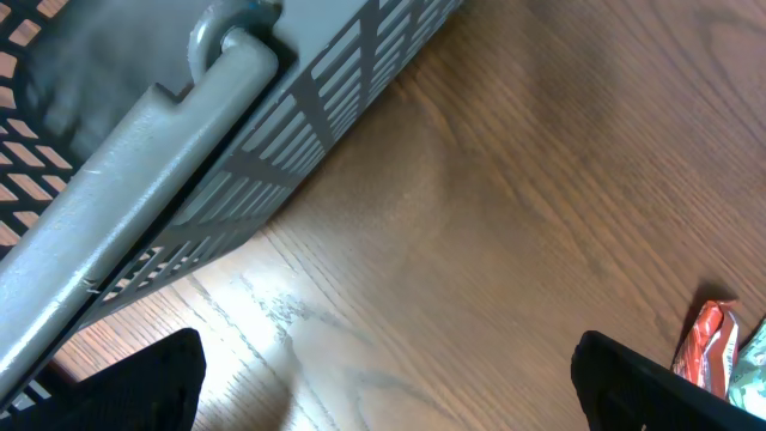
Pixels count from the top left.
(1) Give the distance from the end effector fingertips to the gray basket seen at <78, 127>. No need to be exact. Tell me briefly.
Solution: The Euclidean distance from the gripper fingertips to the gray basket seen at <78, 127> is 36cm.
